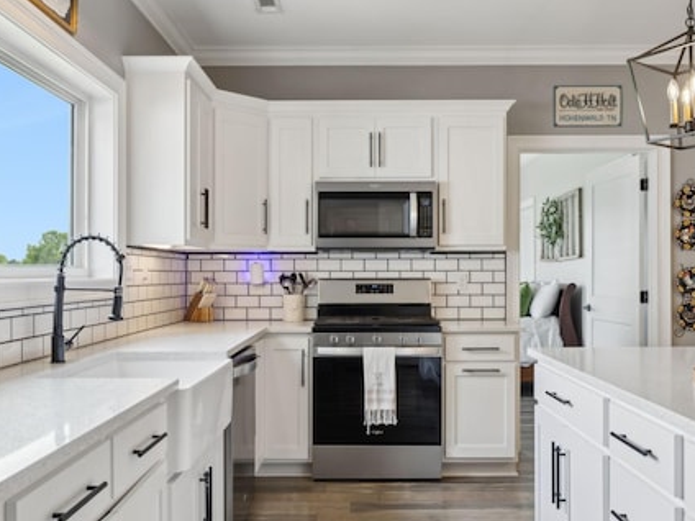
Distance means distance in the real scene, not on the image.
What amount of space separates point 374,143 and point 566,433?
2172mm

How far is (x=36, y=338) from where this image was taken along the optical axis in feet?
7.23

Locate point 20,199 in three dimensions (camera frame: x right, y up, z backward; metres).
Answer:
(-1.25, 0.24, -2.35)

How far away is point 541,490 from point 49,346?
2.03 meters

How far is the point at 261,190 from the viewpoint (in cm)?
377

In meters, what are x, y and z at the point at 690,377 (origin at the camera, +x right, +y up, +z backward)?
(1.04, -0.35, -1.80)

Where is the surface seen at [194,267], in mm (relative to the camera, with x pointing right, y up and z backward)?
(-1026, -50, -4079)

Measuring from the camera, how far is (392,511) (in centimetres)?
301

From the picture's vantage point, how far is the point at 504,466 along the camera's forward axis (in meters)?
3.58

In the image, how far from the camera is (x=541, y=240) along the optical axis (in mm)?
7171

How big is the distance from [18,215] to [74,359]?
1.99ft

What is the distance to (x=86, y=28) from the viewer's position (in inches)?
102

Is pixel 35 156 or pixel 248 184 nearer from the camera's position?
pixel 35 156

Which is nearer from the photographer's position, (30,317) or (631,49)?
(30,317)

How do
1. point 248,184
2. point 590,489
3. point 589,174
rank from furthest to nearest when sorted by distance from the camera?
point 589,174
point 248,184
point 590,489

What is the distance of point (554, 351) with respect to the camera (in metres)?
2.36

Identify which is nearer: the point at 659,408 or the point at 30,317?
the point at 659,408

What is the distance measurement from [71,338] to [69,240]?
55 cm

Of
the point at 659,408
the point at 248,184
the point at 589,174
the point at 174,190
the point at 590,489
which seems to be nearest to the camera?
the point at 659,408

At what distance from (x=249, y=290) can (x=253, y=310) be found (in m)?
0.13

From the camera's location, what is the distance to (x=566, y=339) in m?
5.55

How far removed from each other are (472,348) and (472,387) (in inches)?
9.1

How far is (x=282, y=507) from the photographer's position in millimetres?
3089
